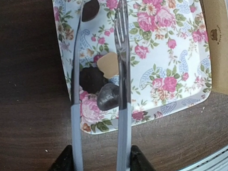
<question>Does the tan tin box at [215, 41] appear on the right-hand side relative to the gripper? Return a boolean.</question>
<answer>True</answer>
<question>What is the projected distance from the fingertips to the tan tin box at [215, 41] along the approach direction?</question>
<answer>Around 128 mm</answer>
